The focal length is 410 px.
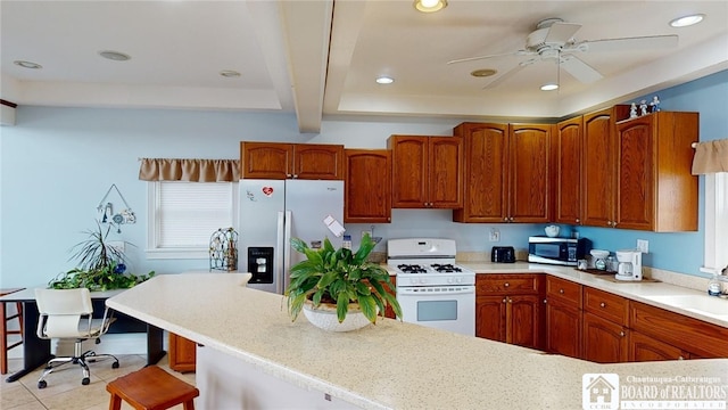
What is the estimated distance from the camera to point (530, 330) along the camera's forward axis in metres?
4.01

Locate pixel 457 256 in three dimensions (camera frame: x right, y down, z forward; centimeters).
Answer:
(105, 58, 459)

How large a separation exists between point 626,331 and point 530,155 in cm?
196

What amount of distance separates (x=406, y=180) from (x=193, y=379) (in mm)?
2674

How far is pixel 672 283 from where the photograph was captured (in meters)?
3.26

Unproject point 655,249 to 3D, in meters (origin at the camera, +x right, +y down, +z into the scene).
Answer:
(2.44, 0.38, 3.44)

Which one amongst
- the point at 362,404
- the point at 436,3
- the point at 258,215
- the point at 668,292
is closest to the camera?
the point at 362,404

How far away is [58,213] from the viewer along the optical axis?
13.5ft

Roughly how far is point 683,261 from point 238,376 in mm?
3326

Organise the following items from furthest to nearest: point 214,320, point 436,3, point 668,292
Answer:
1. point 668,292
2. point 436,3
3. point 214,320

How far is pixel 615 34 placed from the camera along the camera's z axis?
271 centimetres

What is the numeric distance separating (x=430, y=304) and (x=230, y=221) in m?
2.24

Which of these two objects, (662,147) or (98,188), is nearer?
(662,147)

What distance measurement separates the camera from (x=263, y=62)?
10.8ft

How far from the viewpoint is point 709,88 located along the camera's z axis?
9.84 feet

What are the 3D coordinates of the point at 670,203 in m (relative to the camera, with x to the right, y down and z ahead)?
(2.28, -0.01, 3.05)

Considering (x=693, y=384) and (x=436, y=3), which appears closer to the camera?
(x=693, y=384)

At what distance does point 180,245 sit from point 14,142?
73.3 inches

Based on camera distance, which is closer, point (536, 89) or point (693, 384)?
point (693, 384)

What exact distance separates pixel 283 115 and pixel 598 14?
3.00 m

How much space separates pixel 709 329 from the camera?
7.76 ft

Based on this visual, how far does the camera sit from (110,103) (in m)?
3.99

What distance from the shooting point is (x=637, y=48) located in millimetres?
2219
